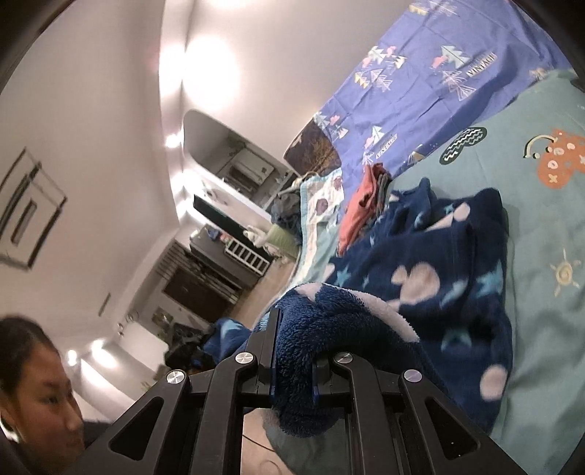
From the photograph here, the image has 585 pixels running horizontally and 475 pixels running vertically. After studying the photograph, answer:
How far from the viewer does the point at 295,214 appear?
1389 mm

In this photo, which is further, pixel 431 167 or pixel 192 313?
pixel 192 313

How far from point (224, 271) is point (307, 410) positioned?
4.78m

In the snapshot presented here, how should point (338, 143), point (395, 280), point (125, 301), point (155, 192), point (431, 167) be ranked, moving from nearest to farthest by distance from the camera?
point (395, 280)
point (431, 167)
point (338, 143)
point (155, 192)
point (125, 301)

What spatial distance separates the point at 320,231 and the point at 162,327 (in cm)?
498.7

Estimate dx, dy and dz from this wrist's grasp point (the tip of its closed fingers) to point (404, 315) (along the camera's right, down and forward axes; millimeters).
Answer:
(127, 31, 104)

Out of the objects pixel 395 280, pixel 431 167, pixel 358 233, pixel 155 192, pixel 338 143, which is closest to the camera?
pixel 395 280

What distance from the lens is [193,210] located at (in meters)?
4.27

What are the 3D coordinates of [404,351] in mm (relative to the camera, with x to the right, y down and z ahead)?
(55, 47, 96)

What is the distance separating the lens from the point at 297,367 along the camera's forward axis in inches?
3.19

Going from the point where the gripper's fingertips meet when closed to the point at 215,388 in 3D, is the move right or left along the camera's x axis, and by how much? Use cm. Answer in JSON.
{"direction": "left", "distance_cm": 2.7}

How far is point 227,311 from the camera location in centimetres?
528.1

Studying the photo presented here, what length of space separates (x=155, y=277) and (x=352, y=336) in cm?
577.9

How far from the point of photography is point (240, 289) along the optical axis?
5.30 meters

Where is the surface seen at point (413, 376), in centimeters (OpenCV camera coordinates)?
(4.3, 4.3, 6.5)

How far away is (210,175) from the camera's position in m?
2.98

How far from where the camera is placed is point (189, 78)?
1.45 meters

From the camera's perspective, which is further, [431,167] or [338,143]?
[338,143]

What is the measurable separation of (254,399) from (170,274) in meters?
5.72

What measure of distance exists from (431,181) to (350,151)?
0.88 meters

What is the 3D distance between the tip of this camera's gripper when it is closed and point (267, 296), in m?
3.40

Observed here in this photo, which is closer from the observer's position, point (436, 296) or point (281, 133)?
point (436, 296)

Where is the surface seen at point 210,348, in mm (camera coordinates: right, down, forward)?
(-155, 171, 379)

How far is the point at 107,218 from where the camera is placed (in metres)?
2.44

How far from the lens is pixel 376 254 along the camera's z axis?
33.8cm

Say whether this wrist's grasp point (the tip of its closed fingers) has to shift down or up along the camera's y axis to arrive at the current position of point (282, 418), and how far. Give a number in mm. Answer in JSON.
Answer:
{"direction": "down", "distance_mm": 34}

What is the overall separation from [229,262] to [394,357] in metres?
4.68
